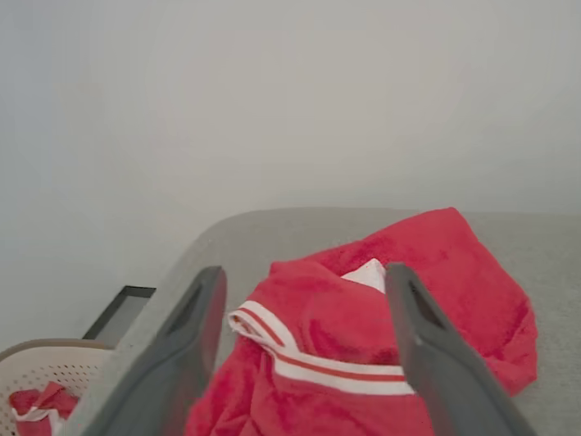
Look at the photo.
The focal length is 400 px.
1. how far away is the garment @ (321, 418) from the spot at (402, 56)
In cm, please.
45.3
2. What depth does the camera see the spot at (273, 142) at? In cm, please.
62.2
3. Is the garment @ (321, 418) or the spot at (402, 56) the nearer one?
garment @ (321, 418)
